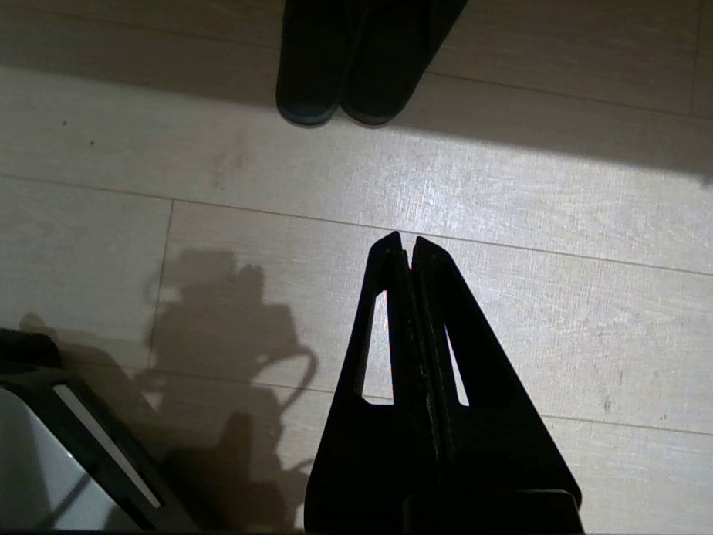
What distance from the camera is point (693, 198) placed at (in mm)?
599

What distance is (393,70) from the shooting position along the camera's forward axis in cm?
57.0

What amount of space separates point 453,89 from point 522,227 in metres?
0.185

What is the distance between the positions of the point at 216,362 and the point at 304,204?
20.6cm

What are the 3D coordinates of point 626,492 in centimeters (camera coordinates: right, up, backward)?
(32.4, -27.1, -58.2)

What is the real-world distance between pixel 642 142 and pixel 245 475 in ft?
2.022

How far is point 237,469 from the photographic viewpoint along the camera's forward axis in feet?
1.840

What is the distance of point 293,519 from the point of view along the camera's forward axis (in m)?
0.565

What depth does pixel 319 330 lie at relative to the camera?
22.53 inches

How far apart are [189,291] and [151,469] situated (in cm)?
22.2

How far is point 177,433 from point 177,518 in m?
0.194

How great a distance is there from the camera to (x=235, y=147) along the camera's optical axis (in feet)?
1.890

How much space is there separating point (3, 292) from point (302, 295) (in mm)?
330

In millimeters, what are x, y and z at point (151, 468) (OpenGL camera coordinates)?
(-161, -158, -392)

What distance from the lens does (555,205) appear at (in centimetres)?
59.1

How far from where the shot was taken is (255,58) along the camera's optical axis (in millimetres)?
580

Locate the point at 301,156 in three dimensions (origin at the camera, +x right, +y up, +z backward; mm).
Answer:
(-64, 129, -579)

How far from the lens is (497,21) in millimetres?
595
